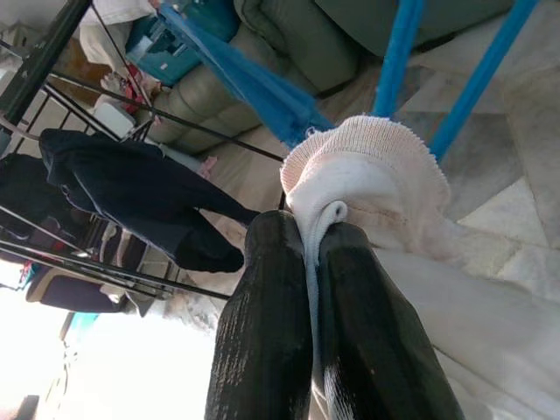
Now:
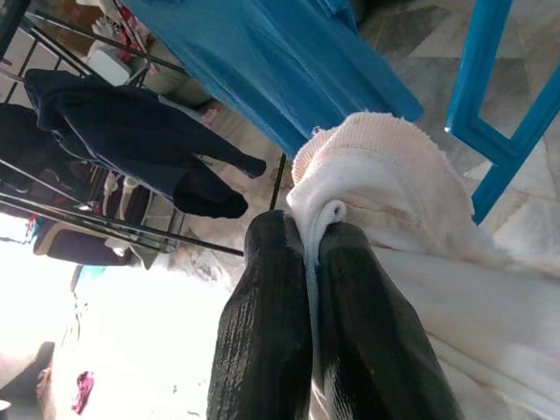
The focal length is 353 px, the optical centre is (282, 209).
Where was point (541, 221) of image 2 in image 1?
[535, 269]
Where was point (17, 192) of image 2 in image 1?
[17, 239]
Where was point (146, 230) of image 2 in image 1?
[143, 277]
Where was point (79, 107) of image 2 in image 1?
[89, 163]
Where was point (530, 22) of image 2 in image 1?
[508, 82]
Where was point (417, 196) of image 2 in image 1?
moved
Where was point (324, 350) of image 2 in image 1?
on the gripper
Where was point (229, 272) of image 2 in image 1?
hidden
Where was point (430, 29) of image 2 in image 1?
[417, 86]
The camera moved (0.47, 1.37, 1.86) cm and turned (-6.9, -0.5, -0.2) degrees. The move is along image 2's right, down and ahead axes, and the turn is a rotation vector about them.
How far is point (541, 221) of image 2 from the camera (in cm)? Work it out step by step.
In image 1: (535, 269)
Lens distortion: small
Corrected for the turn = (535, 269) rotated by (6.9, 0.5, 0.2) degrees = (536, 227)
Disparity in y = 227 - 221 = 6 px, too small to triangulate
Depth by eye ≈ 67.1 cm
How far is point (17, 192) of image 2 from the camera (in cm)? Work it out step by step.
In image 1: (17, 239)
Lens distortion: small
Corrected for the turn = (17, 239) rotated by (6.9, 0.5, 0.2) degrees = (22, 195)
Disparity in x = 22 - 17 = 5 px, too small to triangulate
Depth by eye ≈ 108.6 cm
